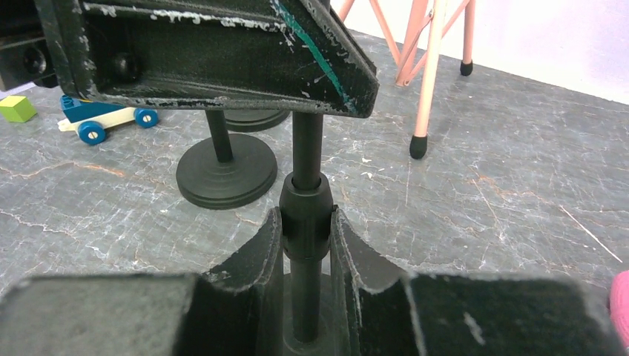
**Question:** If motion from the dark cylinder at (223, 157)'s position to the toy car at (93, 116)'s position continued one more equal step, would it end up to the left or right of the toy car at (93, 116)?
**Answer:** Left.

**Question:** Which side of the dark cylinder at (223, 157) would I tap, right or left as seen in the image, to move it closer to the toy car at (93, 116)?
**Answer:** Right.

